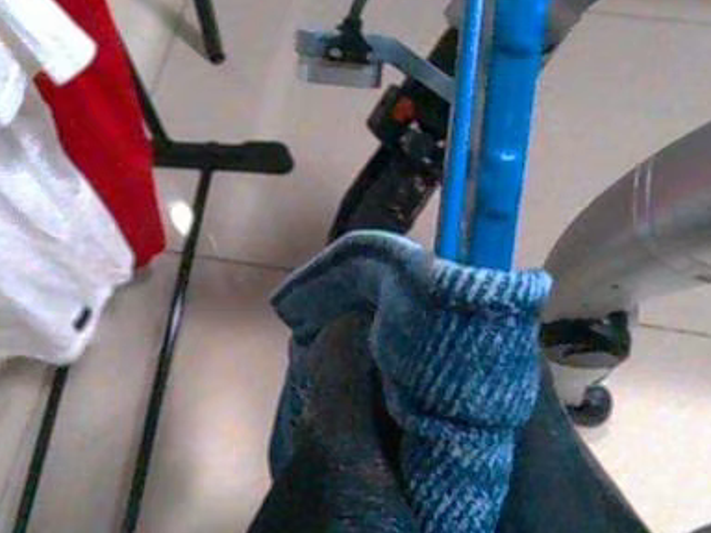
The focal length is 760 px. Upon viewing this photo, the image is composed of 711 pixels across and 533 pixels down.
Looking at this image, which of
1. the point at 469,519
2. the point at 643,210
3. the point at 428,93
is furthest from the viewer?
the point at 643,210

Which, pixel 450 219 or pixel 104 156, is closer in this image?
pixel 450 219

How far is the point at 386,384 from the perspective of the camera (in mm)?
66

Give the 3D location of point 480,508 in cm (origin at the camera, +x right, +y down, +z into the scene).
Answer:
(1.0, 2.0, 6.0)

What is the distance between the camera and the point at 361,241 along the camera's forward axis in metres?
0.088

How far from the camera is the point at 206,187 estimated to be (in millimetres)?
1131

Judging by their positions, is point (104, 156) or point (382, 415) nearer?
point (382, 415)

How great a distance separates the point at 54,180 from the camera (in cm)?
67.6

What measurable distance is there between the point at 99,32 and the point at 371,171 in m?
0.333

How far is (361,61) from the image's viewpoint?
0.379m

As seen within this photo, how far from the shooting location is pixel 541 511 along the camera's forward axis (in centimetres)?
6.1

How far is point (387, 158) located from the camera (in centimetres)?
43.3

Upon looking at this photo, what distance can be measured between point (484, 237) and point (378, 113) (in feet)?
1.178

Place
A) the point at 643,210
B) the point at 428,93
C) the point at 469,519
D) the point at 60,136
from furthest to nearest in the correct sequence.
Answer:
the point at 60,136
the point at 643,210
the point at 428,93
the point at 469,519

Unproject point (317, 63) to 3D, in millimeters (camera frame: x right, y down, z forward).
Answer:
(-19, -102, 386)

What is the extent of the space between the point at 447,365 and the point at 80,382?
41.48 inches

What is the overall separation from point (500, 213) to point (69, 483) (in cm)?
102.7

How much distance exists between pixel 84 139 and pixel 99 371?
44.3 cm

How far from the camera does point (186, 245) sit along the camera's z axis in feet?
3.620

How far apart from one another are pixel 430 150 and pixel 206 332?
701 mm

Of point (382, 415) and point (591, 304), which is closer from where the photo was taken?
point (382, 415)

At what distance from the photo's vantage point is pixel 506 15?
2.63 inches

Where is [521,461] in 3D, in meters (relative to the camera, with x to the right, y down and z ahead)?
(0.015, 0.018, 0.066)
